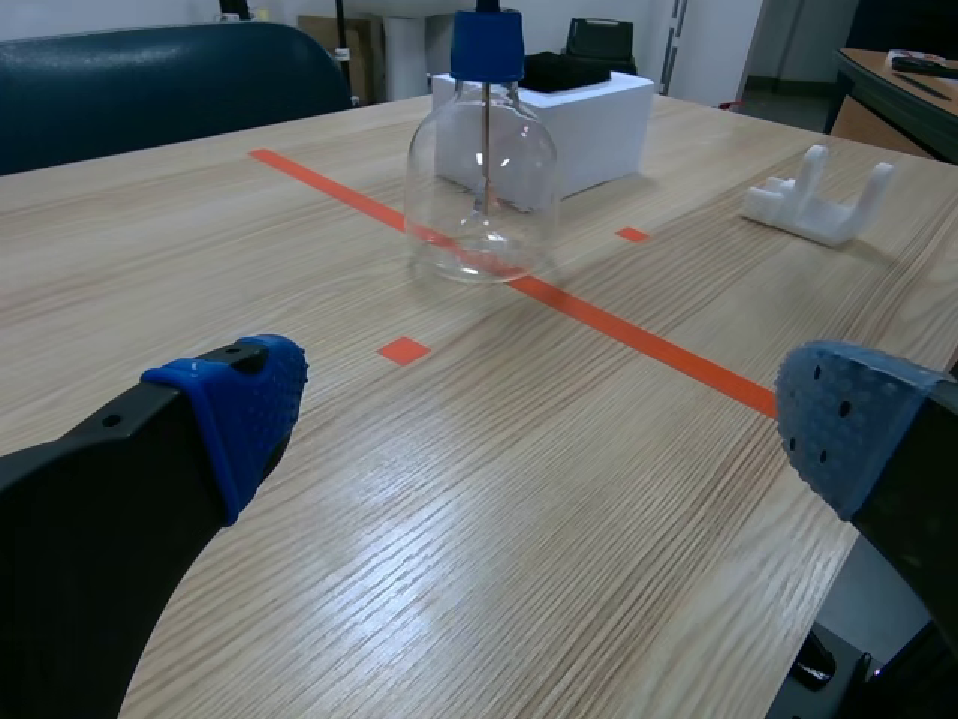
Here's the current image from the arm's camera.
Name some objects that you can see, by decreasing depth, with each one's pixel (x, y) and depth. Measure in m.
1. black chair: [605, 44], 2.551 m
2. cardboard box: [359, 32], 2.469 m
3. wooden desk: [880, 110], 1.121 m
4. black chair: [81, 96], 0.546 m
5. black cloth: [548, 72], 0.480 m
6. white box: [599, 131], 0.473 m
7. white plastic holder: [792, 205], 0.442 m
8. clear glass bottle: [481, 198], 0.318 m
9. wooden desk: [490, 502], 0.228 m

